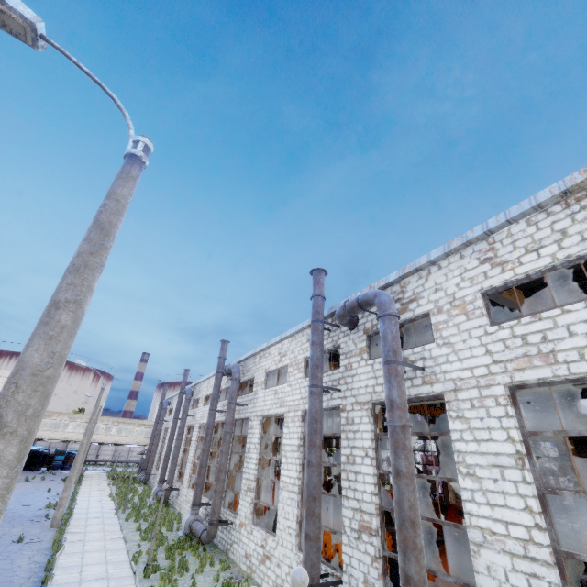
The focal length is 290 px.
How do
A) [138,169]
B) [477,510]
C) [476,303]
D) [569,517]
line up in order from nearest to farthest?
[138,169] < [477,510] < [476,303] < [569,517]

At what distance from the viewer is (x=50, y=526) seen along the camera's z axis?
18.5 meters

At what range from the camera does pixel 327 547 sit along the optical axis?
46.1 ft

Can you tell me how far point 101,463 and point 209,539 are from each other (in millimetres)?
61417

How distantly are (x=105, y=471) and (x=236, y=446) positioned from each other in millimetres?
41970

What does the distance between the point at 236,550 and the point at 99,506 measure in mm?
17285

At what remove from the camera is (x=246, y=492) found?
637 inches

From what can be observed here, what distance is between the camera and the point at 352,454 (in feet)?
34.2

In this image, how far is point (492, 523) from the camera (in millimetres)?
6422

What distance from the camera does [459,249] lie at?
355 inches

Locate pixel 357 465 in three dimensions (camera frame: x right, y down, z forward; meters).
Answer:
(2.19, 5.92, 10.10)

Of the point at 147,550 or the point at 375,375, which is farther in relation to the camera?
the point at 147,550

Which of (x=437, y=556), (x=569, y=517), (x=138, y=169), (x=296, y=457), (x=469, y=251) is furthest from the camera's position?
(x=569, y=517)

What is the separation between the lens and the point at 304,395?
14.0m

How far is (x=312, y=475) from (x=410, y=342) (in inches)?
403

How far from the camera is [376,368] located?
34.9 ft

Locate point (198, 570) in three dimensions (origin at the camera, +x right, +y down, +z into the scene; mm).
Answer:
(-4346, 12661, 13438)

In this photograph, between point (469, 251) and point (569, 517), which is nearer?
point (469, 251)

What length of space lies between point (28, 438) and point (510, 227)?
1026 cm

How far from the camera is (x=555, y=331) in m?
6.46

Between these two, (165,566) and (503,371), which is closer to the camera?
(503,371)

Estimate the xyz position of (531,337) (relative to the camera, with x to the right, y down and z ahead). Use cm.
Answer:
(552, 103, 681)

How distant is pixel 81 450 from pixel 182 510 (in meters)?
9.87
